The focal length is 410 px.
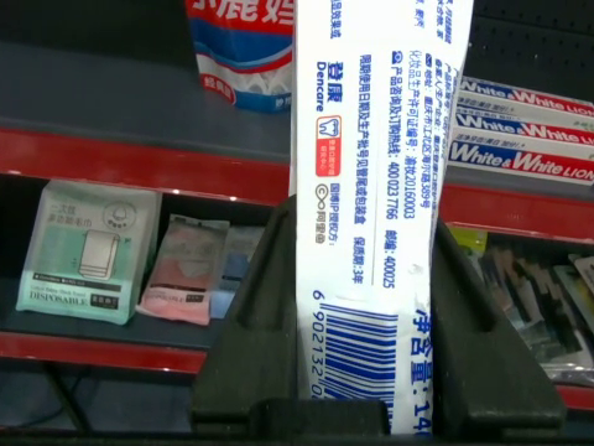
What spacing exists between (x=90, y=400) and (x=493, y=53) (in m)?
1.094

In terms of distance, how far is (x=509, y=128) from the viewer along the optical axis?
14.28 inches

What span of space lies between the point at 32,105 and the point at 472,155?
401 mm

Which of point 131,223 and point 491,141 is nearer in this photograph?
point 491,141

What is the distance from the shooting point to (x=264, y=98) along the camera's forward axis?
0.401 m

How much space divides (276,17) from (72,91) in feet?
0.687

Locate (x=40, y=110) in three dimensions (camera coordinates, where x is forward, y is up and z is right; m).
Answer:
(0.371, 0.099, -0.228)

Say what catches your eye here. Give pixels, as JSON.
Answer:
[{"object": "held toothpaste box", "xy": [375, 124]}]

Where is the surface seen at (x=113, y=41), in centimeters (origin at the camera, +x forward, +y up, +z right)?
(48.2, 21.0, -21.4)

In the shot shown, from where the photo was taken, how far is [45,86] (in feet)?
1.318

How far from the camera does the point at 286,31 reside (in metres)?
0.360

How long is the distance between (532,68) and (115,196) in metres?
0.686

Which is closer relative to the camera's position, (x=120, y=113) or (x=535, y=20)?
(x=120, y=113)

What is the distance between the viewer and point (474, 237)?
769mm

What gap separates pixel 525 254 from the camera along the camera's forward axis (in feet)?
2.714

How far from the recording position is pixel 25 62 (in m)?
0.430

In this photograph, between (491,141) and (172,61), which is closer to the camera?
(491,141)

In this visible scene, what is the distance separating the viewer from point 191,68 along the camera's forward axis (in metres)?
0.458
